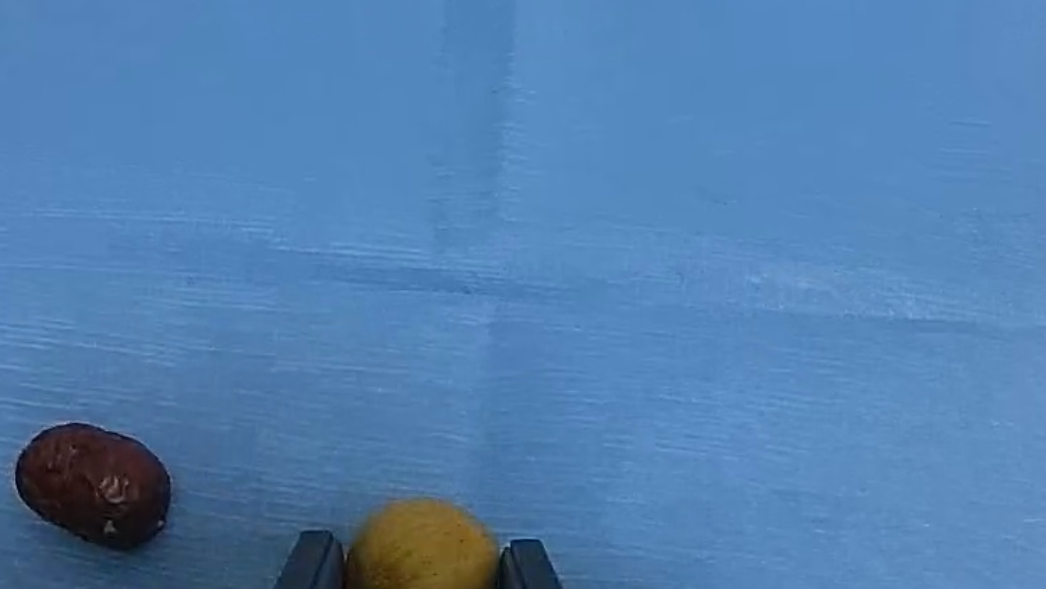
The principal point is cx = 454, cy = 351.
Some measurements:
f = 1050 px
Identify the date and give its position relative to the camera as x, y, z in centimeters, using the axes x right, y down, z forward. (-6.2, 3.1, 19.0)
